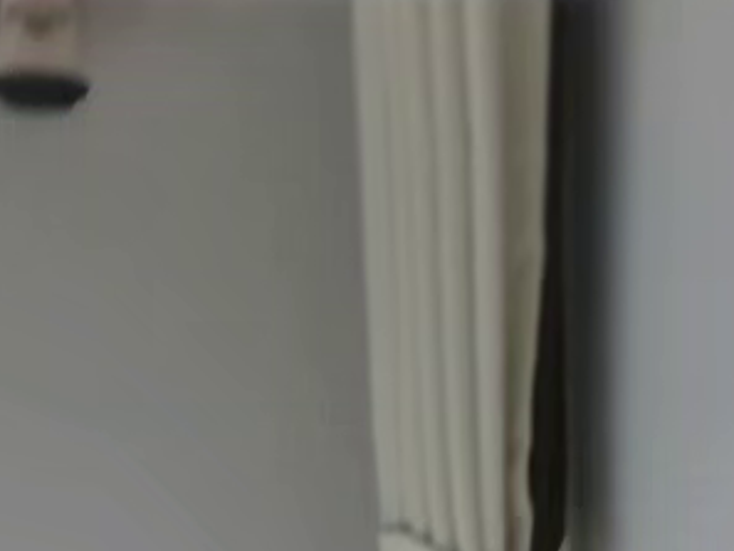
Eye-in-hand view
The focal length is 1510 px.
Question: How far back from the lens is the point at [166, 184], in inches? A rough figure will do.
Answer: 54

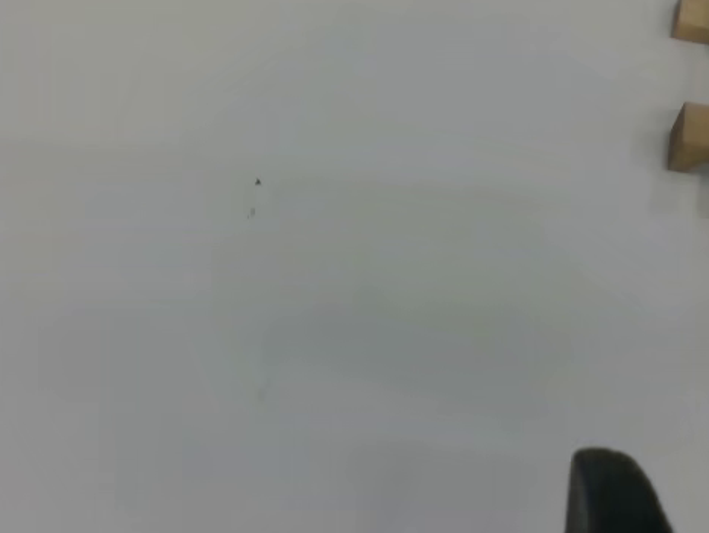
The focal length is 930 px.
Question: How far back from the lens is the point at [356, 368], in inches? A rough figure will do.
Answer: 20

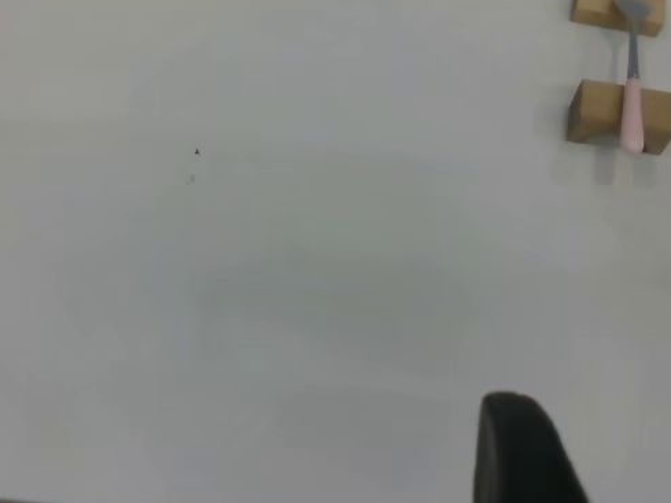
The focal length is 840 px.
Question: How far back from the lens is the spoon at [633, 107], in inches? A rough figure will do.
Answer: 21

